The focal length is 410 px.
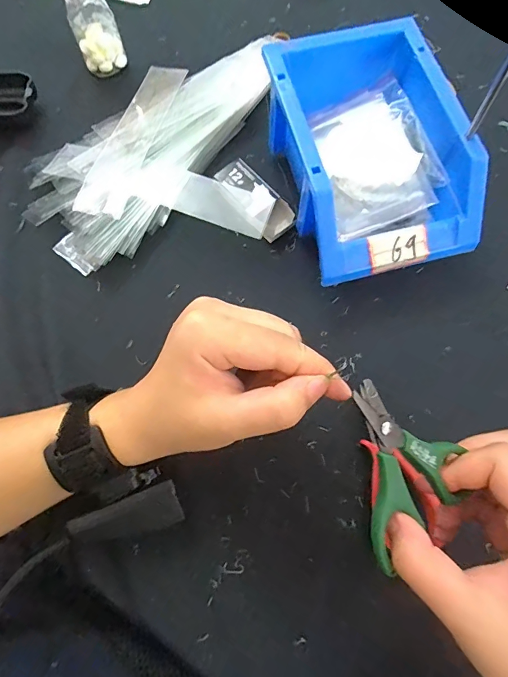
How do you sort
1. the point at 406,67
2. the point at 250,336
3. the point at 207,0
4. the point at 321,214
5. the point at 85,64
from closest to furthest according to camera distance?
the point at 250,336 → the point at 321,214 → the point at 406,67 → the point at 85,64 → the point at 207,0

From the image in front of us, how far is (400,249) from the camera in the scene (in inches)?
12.03

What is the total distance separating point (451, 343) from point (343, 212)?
0.14 meters

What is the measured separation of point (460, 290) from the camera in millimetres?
336

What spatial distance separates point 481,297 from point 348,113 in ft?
0.61

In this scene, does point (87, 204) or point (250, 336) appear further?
point (87, 204)

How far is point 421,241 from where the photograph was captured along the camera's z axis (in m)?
0.31

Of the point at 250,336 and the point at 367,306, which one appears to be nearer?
the point at 250,336

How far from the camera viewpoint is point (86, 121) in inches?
15.24

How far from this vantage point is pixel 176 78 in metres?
0.40

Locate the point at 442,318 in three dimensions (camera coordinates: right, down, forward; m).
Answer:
(0.151, -0.016, 0.328)

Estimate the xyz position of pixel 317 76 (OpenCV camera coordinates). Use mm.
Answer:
(51, -212, 332)

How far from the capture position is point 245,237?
1.135ft

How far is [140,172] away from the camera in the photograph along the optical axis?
348 millimetres

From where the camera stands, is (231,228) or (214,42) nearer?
(231,228)

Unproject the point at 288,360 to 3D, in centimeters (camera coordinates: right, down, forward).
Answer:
(1.7, 1.1, 20.4)

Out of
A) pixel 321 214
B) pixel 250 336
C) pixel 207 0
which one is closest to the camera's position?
pixel 250 336

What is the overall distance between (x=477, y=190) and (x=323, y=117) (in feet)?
0.45

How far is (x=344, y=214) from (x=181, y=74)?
0.739ft

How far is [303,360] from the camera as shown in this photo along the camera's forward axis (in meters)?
0.20

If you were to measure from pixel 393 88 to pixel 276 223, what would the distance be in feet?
0.49

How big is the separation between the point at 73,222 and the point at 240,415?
0.23 metres

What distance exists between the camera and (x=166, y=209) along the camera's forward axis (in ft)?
1.14
